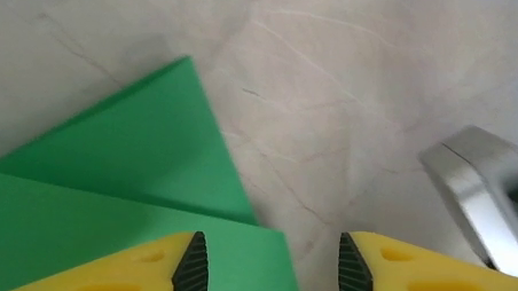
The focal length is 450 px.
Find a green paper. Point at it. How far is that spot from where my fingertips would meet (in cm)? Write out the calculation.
Where the fingertips would meet: at (272, 255), depth ≈ 9.3 cm
Green paper: at (149, 146), depth ≈ 11.4 cm
Ahead = object depth − fingertip depth = 11.4 − 9.3 = 2.1 cm
Right of the fingertips ≈ -3.1 cm
Down from the fingertips ≈ -2.0 cm
Straight-line distance = √(ahead² + right² + down²) = √(2.1² + (-3.1)² + (-2.0)²) = 4.2 cm
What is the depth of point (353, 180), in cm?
16.9
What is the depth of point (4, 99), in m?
0.095
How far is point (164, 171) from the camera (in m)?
0.118
